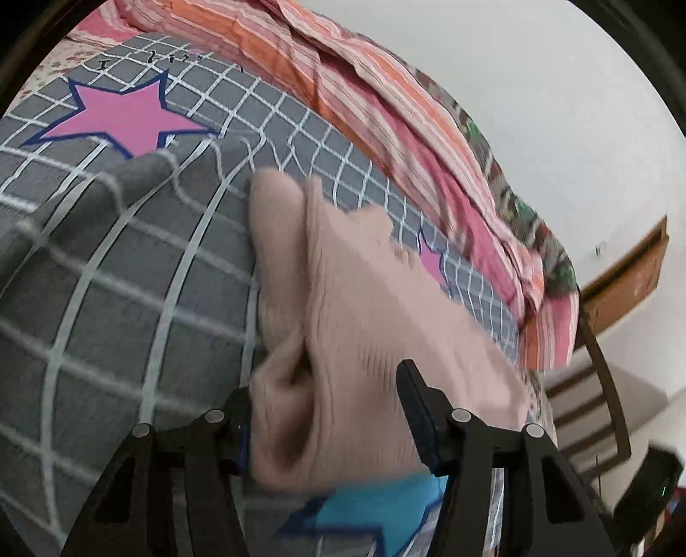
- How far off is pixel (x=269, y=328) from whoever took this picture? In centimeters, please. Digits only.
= 13.0
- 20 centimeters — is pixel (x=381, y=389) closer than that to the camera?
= Yes
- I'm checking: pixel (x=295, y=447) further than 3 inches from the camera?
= Yes
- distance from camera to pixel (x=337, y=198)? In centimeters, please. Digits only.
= 32.5
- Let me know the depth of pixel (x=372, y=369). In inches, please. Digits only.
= 4.6
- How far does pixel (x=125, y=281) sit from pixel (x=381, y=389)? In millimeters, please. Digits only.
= 125
